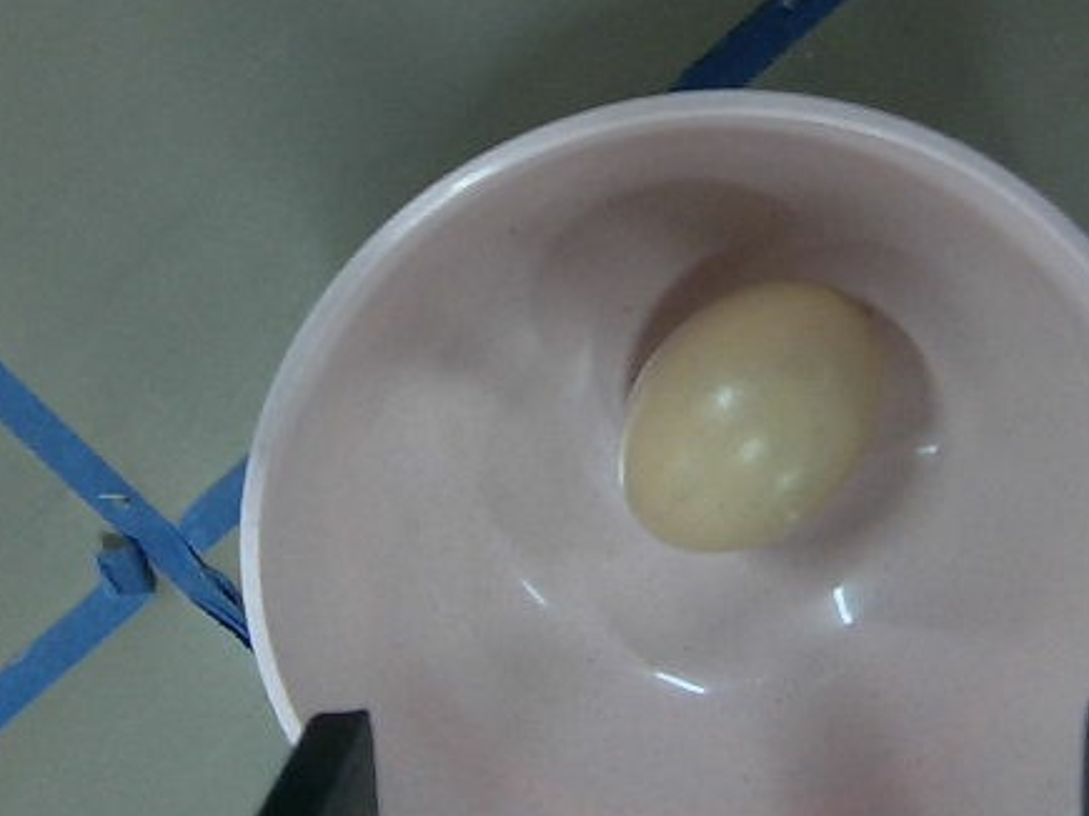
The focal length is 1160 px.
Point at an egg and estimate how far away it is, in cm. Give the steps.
Location: (754, 406)
Endpoints: (730, 549), (774, 284)
Apparent span = √((774 − 730)² + (549 − 284)²) = 269 px
Actual span ≈ 5.1 cm
Distance = focal length × actual span / apparent span = 1160 × 5.1 / 269 = 22.0 cm
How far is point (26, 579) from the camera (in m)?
0.248
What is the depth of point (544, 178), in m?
0.189
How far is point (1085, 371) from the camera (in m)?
0.194
